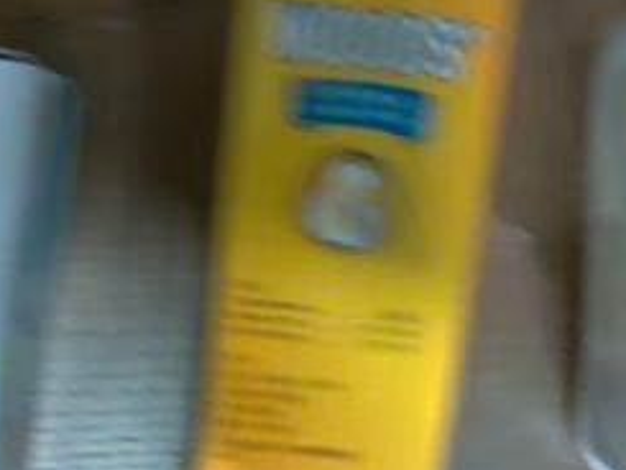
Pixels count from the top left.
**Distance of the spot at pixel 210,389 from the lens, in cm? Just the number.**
13.5

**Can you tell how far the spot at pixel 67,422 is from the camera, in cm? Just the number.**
18.8

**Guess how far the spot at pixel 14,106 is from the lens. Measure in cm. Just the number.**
13.3

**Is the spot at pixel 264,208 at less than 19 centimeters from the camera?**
yes

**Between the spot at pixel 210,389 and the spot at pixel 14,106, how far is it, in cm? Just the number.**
5.7

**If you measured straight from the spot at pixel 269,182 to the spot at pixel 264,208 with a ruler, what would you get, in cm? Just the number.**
0.4

